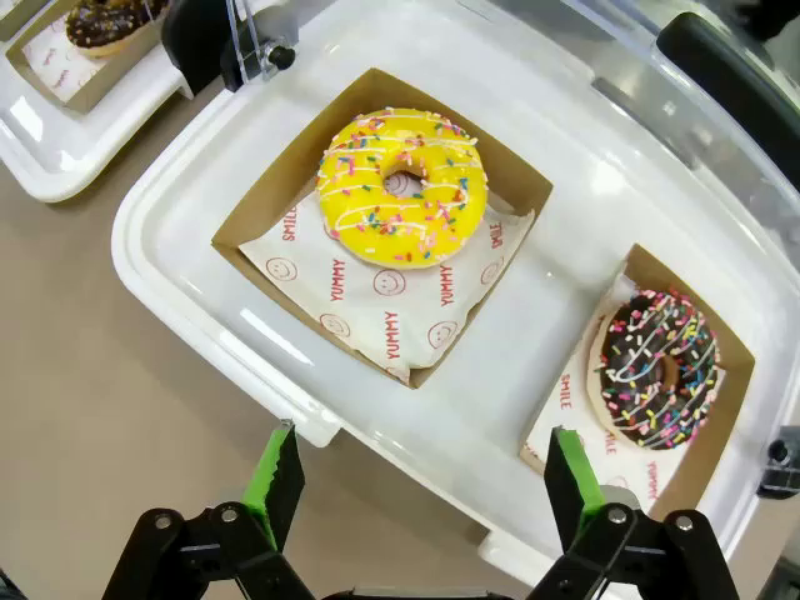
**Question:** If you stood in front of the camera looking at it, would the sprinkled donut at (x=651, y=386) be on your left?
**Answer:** Yes

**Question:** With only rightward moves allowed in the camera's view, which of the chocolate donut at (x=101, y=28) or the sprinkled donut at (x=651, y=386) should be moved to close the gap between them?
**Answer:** The chocolate donut

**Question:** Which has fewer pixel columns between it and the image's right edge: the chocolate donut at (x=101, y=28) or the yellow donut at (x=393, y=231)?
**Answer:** The yellow donut

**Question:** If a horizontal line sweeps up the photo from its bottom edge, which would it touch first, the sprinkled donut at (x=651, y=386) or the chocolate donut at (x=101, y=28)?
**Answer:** The sprinkled donut

